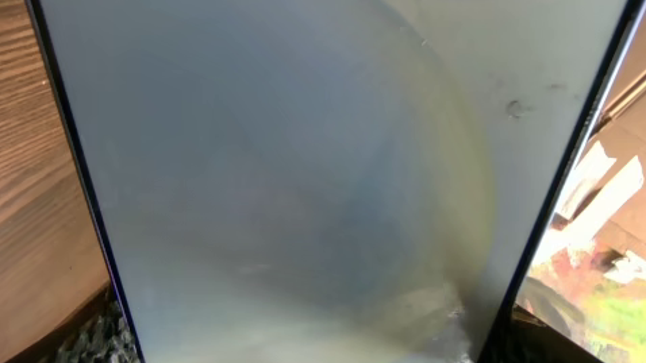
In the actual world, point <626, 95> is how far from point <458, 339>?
About 35.1 inches
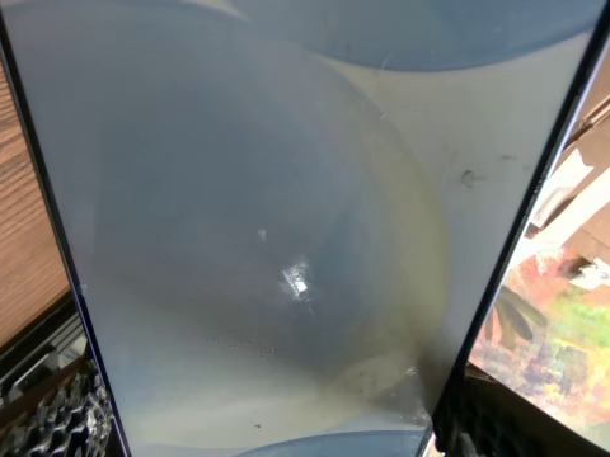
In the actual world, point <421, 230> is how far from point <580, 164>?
About 37.1 inches
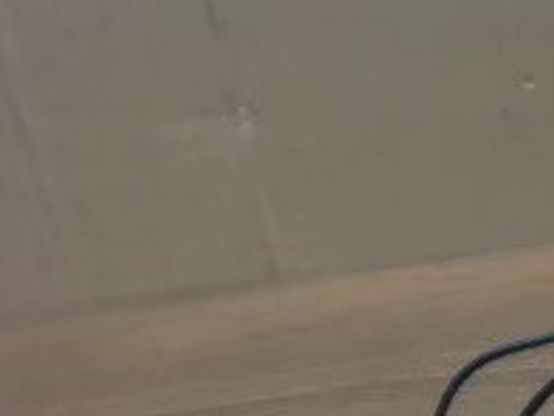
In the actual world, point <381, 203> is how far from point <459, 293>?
About 3.5 inches
